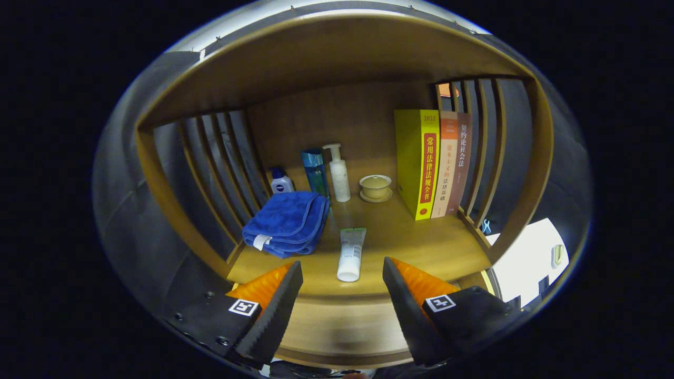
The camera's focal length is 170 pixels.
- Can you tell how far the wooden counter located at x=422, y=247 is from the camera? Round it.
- 30 cm.
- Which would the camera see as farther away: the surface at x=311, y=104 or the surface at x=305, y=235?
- The surface at x=311, y=104.
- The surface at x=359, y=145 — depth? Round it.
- 45 cm.
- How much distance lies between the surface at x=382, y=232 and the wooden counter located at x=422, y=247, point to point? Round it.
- 9 cm.
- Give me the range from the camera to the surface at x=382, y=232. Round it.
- 36 cm.
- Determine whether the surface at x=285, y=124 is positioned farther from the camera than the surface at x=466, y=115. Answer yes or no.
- Yes.
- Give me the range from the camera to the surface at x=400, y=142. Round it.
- 39 cm.
